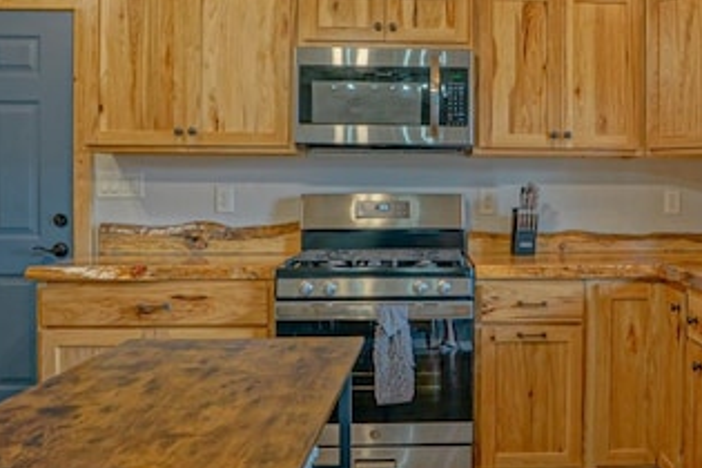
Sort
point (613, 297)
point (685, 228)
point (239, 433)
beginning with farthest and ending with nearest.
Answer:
point (685, 228), point (613, 297), point (239, 433)

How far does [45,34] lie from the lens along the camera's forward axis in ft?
11.4

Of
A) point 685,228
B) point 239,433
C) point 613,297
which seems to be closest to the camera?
point 239,433

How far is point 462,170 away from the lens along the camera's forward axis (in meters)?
3.27

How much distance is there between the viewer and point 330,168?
3362 millimetres

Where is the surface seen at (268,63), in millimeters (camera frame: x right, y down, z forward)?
(-348, -768, 3025)

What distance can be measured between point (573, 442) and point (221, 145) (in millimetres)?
1993

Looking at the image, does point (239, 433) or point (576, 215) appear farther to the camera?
point (576, 215)

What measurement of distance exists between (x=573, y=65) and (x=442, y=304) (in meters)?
1.24

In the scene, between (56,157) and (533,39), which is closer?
(533,39)

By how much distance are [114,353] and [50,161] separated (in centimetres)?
209

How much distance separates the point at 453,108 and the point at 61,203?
197 centimetres

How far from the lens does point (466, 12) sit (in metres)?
2.87

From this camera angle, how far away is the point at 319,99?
116 inches

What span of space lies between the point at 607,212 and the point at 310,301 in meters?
1.57

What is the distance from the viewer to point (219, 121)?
3.08 meters

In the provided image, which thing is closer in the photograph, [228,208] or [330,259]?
[330,259]

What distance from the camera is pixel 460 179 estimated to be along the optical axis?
328 cm

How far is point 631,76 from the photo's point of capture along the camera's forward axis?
2.81 m

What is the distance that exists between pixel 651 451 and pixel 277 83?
2.27 meters

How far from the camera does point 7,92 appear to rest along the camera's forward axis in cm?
351

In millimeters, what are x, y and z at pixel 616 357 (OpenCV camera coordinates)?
(1111, 518, 2645)

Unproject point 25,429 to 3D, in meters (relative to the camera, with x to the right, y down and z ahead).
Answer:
(-0.52, 0.31, 1.23)
